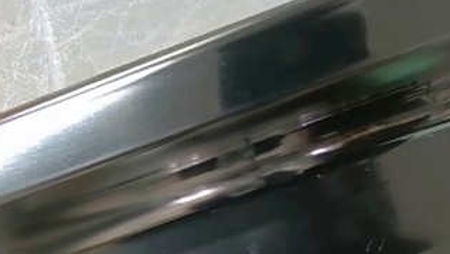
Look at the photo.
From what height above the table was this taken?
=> 10.9 cm
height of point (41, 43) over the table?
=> 0.0 cm
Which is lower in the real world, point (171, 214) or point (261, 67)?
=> point (171, 214)
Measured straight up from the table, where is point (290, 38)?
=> 3.1 cm
